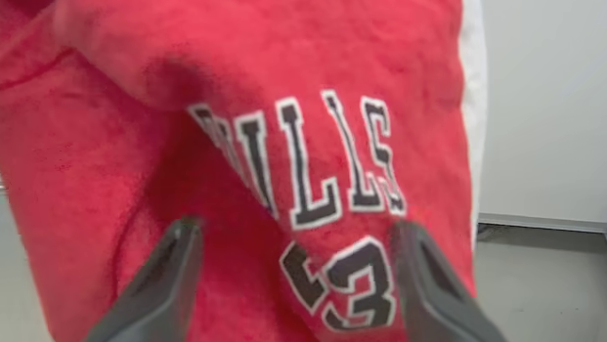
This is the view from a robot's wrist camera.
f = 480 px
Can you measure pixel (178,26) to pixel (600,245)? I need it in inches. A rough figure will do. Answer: 35 inches
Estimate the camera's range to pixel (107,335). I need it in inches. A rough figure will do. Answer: 3 inches
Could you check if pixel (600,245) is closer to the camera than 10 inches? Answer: no
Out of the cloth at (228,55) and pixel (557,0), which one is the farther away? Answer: pixel (557,0)
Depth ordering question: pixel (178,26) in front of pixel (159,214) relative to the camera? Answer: yes
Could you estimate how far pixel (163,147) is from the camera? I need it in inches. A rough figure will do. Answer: 4 inches
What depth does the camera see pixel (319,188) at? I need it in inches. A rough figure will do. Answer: 4 inches
